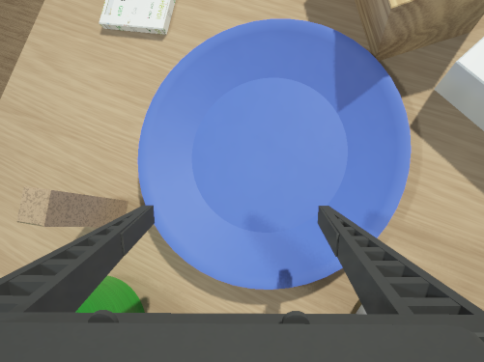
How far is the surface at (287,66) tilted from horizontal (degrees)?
24

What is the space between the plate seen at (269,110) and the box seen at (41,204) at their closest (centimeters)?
2.3

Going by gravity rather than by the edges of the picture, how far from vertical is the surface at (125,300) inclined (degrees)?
6

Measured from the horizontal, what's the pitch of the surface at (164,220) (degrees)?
28

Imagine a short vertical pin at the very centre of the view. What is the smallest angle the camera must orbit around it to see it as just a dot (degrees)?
17

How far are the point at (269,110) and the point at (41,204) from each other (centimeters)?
15.5

